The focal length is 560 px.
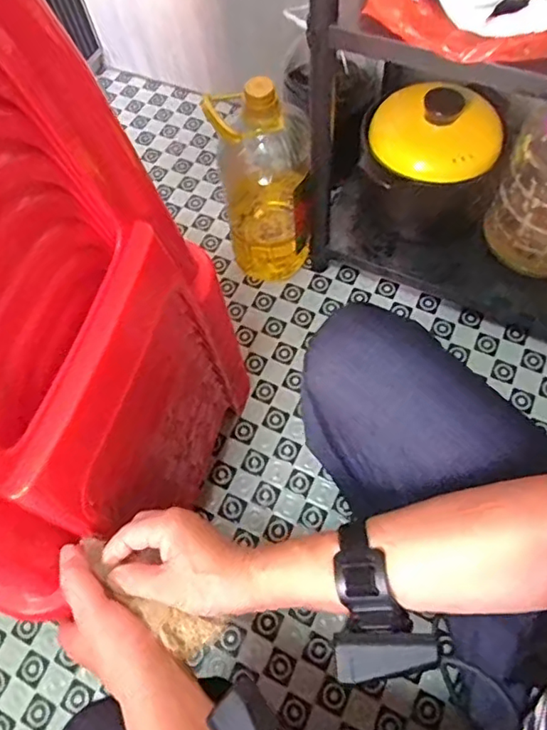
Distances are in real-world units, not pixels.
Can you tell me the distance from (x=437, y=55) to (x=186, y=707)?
0.592 m

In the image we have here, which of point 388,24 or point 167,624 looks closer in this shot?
point 167,624

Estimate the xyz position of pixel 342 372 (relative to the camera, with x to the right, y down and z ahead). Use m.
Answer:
(0.055, 0.005, 0.443)

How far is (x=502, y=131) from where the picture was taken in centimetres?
78.7

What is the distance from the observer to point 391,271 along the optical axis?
3.044 feet

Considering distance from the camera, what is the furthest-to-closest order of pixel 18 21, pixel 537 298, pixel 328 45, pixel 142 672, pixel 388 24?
pixel 537 298 → pixel 328 45 → pixel 388 24 → pixel 142 672 → pixel 18 21

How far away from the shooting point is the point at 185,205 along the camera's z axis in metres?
1.082

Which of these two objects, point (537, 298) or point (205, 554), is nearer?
point (205, 554)

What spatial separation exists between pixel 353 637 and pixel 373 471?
12.3 cm

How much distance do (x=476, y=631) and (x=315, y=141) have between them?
1.960 ft

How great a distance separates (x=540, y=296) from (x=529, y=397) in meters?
0.163

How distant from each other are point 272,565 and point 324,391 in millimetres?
140

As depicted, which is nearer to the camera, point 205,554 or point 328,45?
point 205,554

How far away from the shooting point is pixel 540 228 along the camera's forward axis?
0.763 m

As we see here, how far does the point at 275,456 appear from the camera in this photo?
867 mm

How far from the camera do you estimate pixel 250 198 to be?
985 millimetres

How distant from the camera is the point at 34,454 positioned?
399 millimetres

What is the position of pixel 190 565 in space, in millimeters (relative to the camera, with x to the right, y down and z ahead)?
(-60, 144, 411)

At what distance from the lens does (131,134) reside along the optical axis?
3.824ft

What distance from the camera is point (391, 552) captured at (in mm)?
381

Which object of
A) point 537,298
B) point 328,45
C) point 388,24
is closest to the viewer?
point 388,24

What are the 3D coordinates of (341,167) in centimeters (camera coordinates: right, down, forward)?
(12.5, -36.0, 99.4)

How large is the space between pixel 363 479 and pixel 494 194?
0.546 m
